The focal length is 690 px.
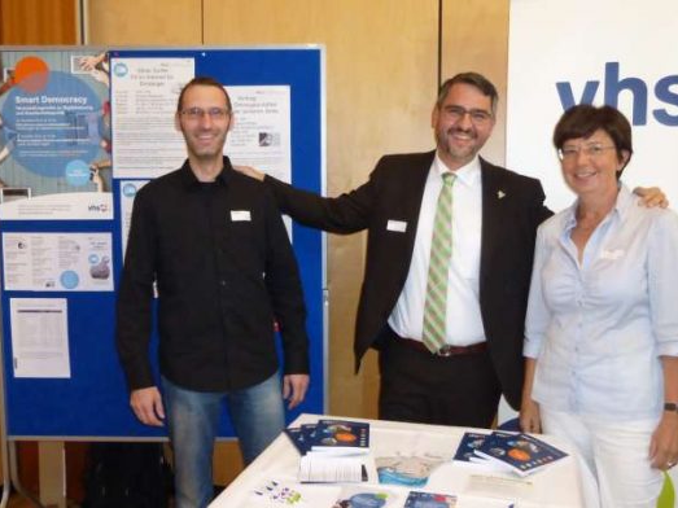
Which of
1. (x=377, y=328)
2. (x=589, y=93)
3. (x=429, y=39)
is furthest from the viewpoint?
(x=429, y=39)

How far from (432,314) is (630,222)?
616 mm

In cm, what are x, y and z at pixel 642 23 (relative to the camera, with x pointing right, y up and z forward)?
(107, 81, 246)

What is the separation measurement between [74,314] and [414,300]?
4.53ft

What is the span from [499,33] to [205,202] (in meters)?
1.64

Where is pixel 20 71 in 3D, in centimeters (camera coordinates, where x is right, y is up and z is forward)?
(-121, 69, 259)

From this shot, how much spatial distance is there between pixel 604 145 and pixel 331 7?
1.69 metres

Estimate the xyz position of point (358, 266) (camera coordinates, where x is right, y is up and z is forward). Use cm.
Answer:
(9, -6, 317)

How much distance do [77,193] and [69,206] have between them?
0.06m

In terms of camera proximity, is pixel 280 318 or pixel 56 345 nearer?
pixel 280 318

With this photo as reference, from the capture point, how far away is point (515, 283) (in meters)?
2.13

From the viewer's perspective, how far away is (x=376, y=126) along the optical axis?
3113 millimetres

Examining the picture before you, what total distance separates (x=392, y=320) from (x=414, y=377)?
19 centimetres

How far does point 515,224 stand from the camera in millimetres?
2157

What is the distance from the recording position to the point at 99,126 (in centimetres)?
261

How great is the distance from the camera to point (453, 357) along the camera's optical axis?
210 centimetres

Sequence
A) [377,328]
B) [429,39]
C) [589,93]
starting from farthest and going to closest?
[429,39] > [589,93] > [377,328]

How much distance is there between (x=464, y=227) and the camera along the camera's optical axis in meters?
2.15

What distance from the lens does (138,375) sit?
207 cm

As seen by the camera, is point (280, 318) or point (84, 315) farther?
point (84, 315)

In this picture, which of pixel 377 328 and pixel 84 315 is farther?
pixel 84 315

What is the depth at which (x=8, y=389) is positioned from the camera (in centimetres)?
271

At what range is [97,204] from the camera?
2629mm
